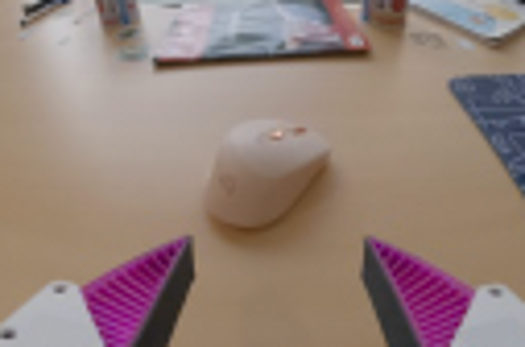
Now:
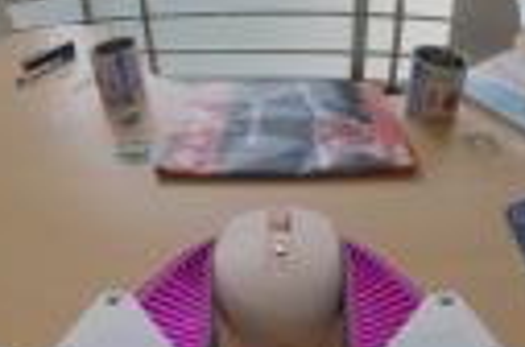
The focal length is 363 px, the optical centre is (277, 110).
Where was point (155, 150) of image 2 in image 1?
[150, 49]
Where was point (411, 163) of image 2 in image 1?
[363, 46]
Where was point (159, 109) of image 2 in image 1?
[151, 25]
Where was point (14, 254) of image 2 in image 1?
[29, 136]
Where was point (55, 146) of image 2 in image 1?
[62, 60]
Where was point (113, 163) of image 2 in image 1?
[115, 63]
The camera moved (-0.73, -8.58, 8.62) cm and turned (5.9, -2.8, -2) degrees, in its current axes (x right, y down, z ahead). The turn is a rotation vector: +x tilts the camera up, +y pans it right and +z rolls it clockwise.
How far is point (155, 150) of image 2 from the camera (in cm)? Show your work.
In image 1: (150, 49)
Lens distortion: too large to triangulate
Estimated depth ≈ 41.1 cm
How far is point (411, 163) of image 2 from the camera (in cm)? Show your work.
In image 1: (363, 46)
Lens distortion: too large to triangulate
Estimated depth ≈ 36.3 cm
